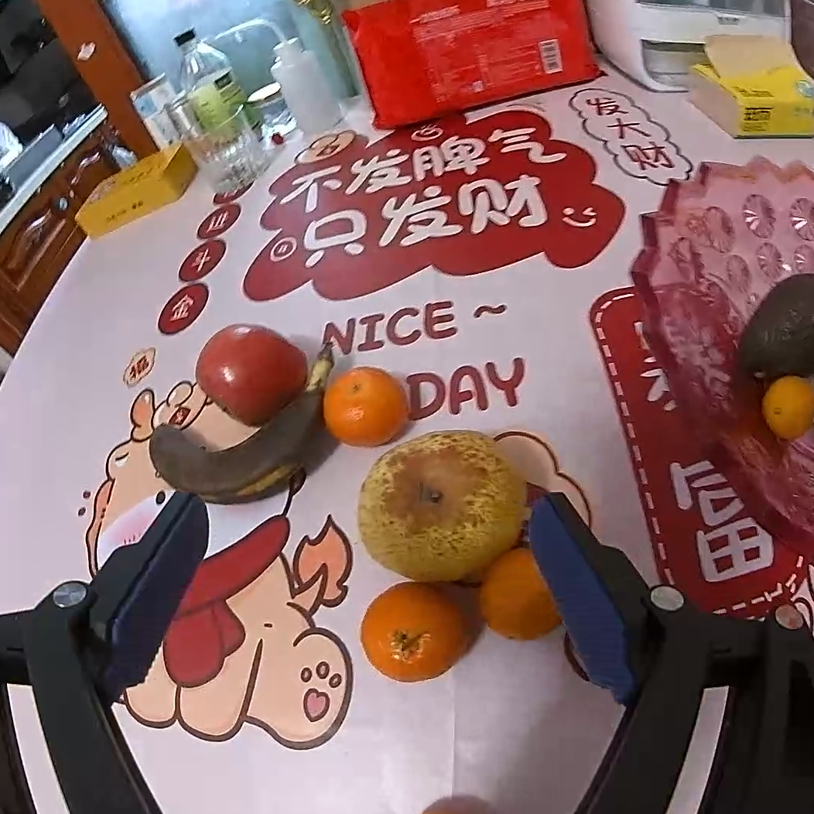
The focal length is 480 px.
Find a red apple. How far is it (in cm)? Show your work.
Position in the image: (252, 371)
Edges: (209, 340), (291, 401)
Span in the image = √((291 - 209)² + (401 - 340)²) = 102 px
Actual span ≈ 6.0 cm
Distance = focal length · actual span / span in the image = 480 · 6.0 / 102 = 28.2 cm
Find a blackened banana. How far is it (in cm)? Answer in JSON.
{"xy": [243, 460], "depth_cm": 25.2}
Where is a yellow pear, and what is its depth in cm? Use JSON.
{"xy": [442, 504], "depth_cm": 17.5}
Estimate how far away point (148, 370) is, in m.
0.375
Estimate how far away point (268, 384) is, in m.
0.261
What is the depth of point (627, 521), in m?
0.194
